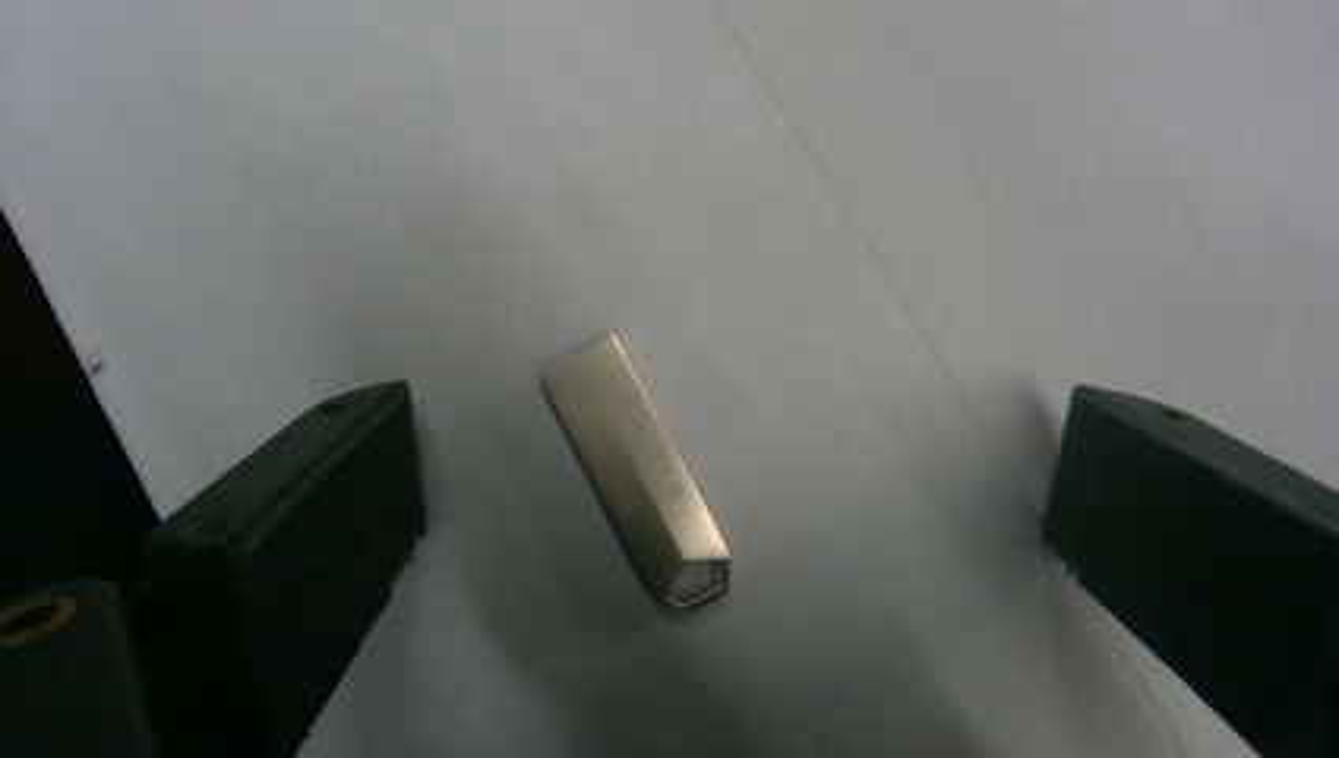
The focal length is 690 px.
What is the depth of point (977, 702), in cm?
9.6
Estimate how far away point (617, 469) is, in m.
0.096
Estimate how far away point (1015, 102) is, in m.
0.103
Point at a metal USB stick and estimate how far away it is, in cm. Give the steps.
Location: (636, 469)
Opposite edges: (575, 354), (706, 606)
Size in the image = √((706 - 575)² + (606 - 354)²) = 284 px
True size ≈ 4.0 cm
Depth = focal length × true size / size in the image = 690 × 4.0 / 284 = 9.7 cm
